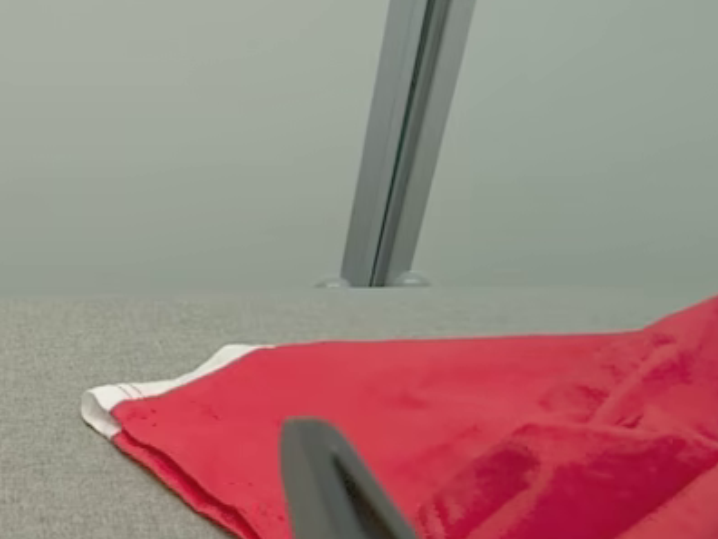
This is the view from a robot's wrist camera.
How far away does the spot at pixel x=651, y=340 sit from the point where this was shot? Answer in a sentence.
=> Seen from the camera, the spot at pixel x=651, y=340 lies at a depth of 36.2cm.
Can you tell how far the spot at pixel x=519, y=35 is from the camera? Answer in a sentence.
=> Relative to the camera, the spot at pixel x=519, y=35 sits at a depth of 76.0cm.
Judging from the image, how far is the spot at pixel x=651, y=340 from the spot at pixel x=17, y=456? Answer in a sentence.
=> The distance of the spot at pixel x=651, y=340 from the spot at pixel x=17, y=456 is about 23.5cm.
farther from camera: the spot at pixel x=428, y=501 than the spot at pixel x=321, y=273? Answer yes or no.
=> No.
The spot at pixel x=334, y=398 is how far from the camera? Answer in a sentence.
=> The camera is separated from the spot at pixel x=334, y=398 by 32.4cm.
What depth does the camera see the spot at pixel x=403, y=117 at? Answer in a sentence.
=> Along the camera's viewing axis, the spot at pixel x=403, y=117 is 75.6cm out.
What's the camera's distance to the spot at pixel x=17, y=456? Answer in a sentence.
=> The picture puts the spot at pixel x=17, y=456 at a depth of 27.6cm.
